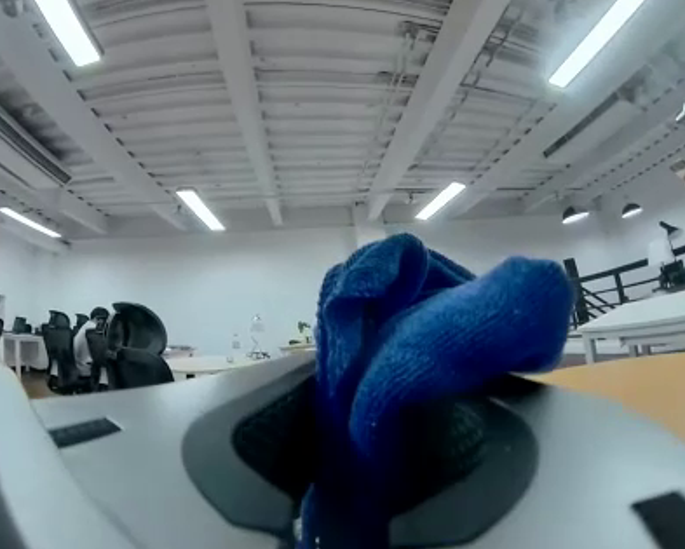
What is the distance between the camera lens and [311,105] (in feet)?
6.916

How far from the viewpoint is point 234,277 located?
4.187 m

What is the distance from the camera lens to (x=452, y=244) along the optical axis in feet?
14.726

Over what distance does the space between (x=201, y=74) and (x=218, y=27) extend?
721 millimetres

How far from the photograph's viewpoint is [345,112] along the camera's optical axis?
223.5 centimetres

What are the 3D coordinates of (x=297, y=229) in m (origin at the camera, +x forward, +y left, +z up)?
(4.317, 0.759, 0.735)

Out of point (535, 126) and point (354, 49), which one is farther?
point (535, 126)

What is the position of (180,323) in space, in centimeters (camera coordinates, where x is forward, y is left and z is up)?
(405.6, 260.8, -86.5)

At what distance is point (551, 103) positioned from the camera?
6.678 feet

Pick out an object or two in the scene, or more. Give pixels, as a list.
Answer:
- bunched cloth (413, 332)

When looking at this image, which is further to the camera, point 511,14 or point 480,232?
point 480,232

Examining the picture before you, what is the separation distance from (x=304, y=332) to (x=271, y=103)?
124.90 inches

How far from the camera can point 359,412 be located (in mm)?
101

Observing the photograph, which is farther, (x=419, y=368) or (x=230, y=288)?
(x=230, y=288)

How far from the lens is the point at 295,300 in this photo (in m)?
4.237

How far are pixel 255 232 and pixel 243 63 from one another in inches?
119.54

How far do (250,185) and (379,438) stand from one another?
4010 mm

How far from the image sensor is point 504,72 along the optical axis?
1.686 meters
